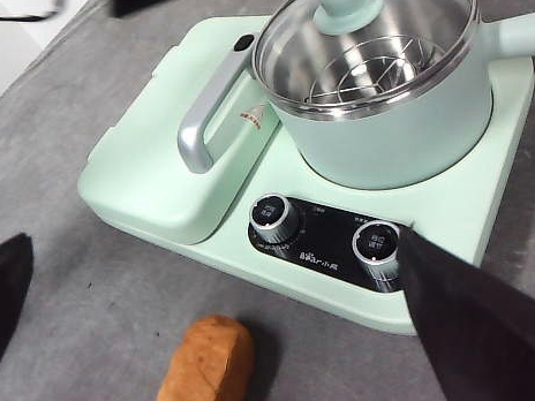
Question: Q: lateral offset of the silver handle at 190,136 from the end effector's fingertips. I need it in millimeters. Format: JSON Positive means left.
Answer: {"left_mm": 20}

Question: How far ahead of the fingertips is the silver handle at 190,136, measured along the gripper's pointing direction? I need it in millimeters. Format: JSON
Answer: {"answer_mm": 287}

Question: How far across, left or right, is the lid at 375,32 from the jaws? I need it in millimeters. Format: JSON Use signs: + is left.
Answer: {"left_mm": -117}

